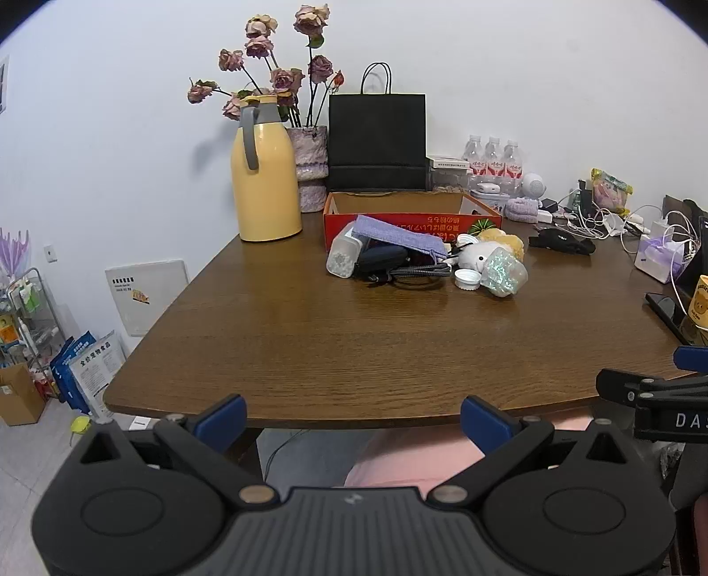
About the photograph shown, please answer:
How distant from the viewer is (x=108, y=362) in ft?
3.840

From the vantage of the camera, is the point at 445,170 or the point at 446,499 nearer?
the point at 446,499

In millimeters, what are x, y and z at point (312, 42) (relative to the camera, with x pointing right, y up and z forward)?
(-90, 586, 506)

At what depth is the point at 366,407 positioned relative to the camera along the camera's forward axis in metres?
0.270

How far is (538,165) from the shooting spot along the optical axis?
833mm

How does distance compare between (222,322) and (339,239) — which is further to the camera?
(339,239)

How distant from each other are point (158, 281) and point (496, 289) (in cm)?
115.7

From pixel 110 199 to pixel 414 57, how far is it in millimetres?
1139

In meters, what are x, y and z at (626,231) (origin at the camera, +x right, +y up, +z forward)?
(0.848, 0.274, 0.737)

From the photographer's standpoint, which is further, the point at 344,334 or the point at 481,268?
the point at 481,268

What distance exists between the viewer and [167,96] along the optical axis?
2.442ft

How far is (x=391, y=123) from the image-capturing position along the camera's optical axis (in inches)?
28.36

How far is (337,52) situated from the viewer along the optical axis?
2.280ft

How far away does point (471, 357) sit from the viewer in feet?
1.050

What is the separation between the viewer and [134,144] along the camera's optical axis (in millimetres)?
818

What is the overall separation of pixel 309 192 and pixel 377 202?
0.666 ft

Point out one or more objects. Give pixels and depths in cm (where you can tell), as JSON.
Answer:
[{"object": "red cardboard box", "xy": [412, 213]}, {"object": "black pouch", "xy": [381, 259], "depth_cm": 44.3}, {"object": "purple cloth", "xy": [401, 235], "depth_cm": 47.3}, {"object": "plush toy", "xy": [480, 253], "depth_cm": 45.9}, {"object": "glittery jar", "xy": [505, 273], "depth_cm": 40.0}, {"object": "clear jar", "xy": [342, 257]}]

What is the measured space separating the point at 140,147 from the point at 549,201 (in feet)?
4.482
